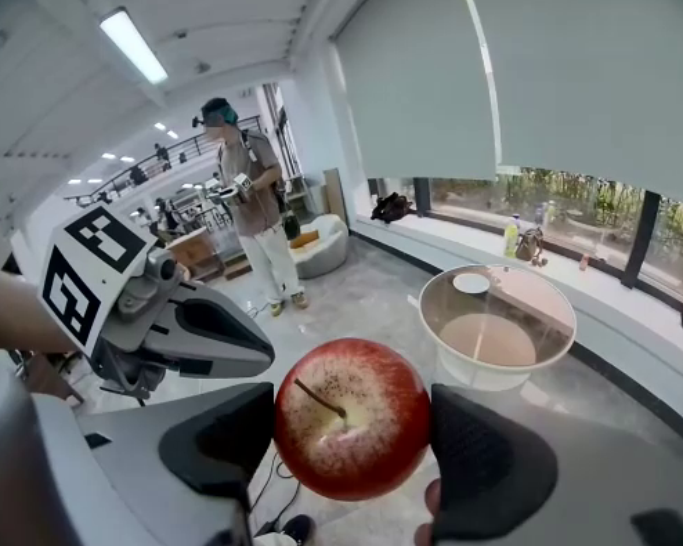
Question: Depth to the spot at pixel <295, 108>, please. Use feet. Round it.
Answer: Along the camera's viewing axis, the spot at pixel <295, 108> is 11 ft out.

Question: Is the plate at pixel <470, 285> nearer to the camera than the spot at pixel <448, 105>, or the other way round?
Answer: Of the spot at pixel <448, 105> and the plate at pixel <470, 285>, the one in front from the camera's view is the plate at pixel <470, 285>.

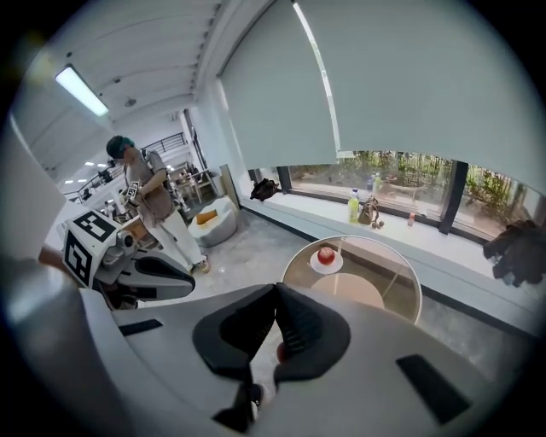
Question: Depth to the apple at pixel <327, 255>, please. Use feet. Round it.
Answer: Along the camera's viewing axis, the apple at pixel <327, 255> is 2 ft out.

Question: Is the spot at pixel <287, 204> nearer to the camera than the spot at pixel <211, 165>, or the other way round?
Answer: Of the spot at pixel <211, 165> and the spot at pixel <287, 204>, the one in front from the camera's view is the spot at pixel <287, 204>.

